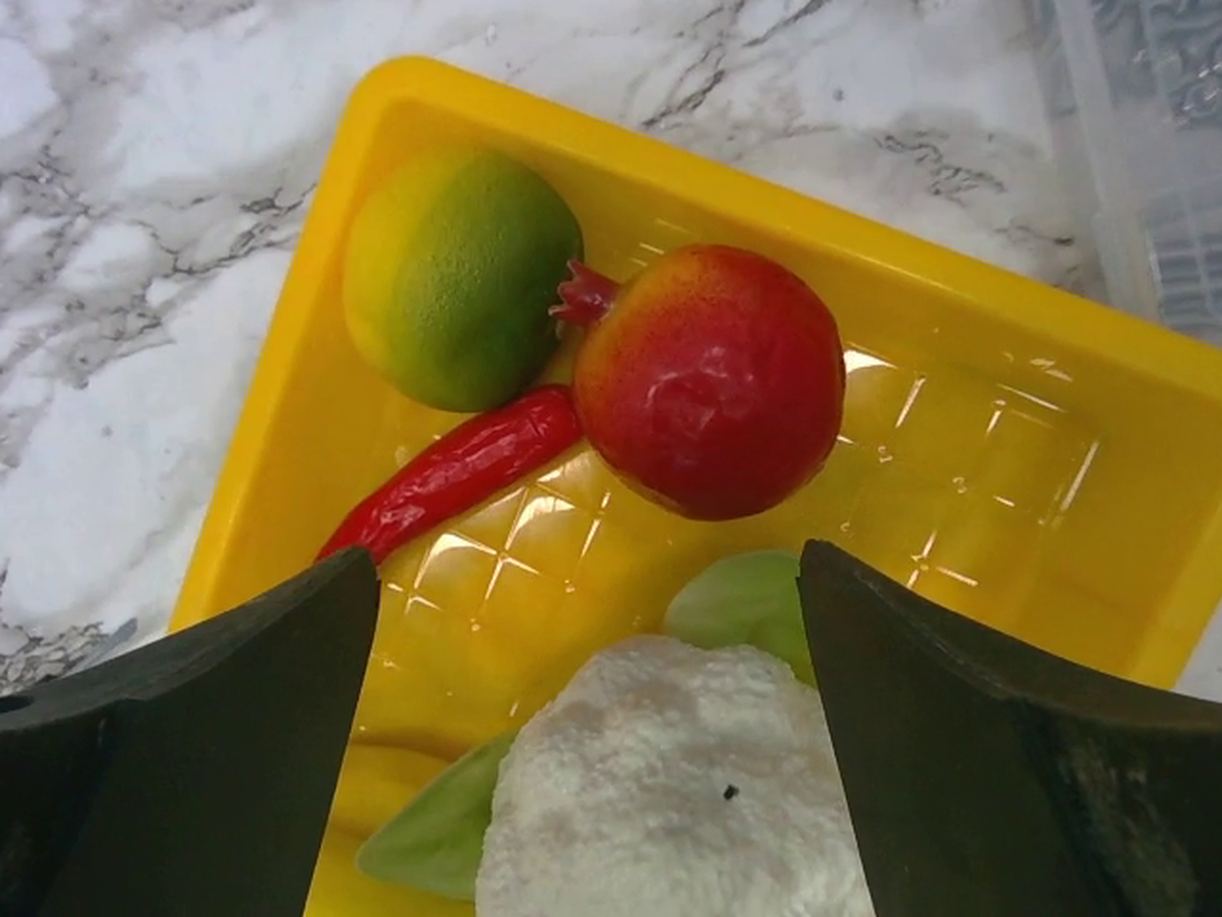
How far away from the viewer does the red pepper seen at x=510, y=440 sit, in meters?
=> I'd say 0.229 m.
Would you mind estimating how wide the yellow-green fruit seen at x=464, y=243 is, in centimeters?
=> The yellow-green fruit seen at x=464, y=243: about 5.6 cm.
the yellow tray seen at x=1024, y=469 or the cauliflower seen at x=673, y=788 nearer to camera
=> The nearer one is the cauliflower.
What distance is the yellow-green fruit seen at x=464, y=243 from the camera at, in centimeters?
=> 19.1 cm, roughly.
